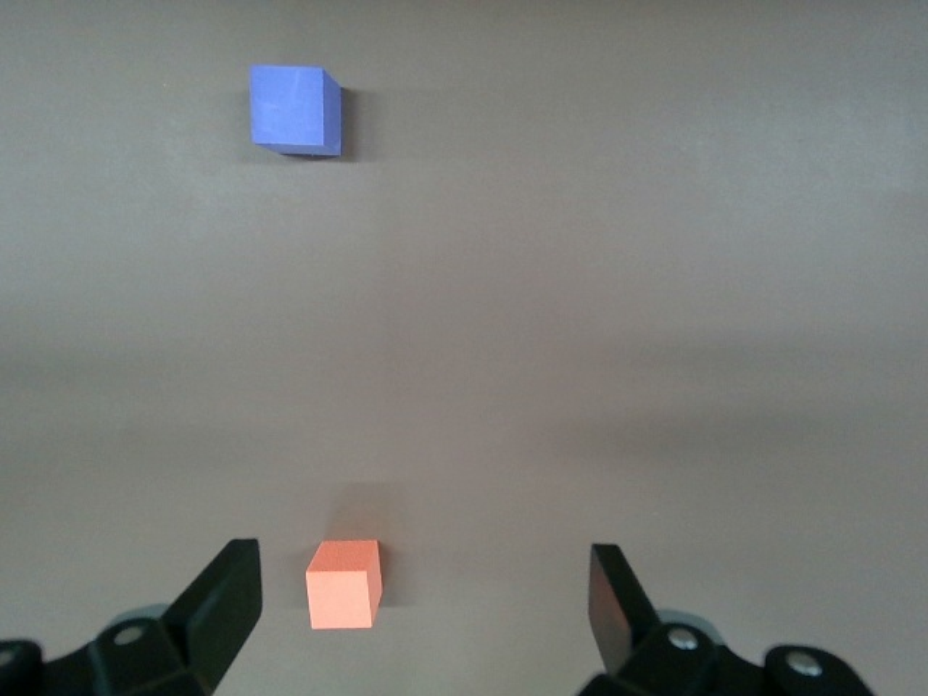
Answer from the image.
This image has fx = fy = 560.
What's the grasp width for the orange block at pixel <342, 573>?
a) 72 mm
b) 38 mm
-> a
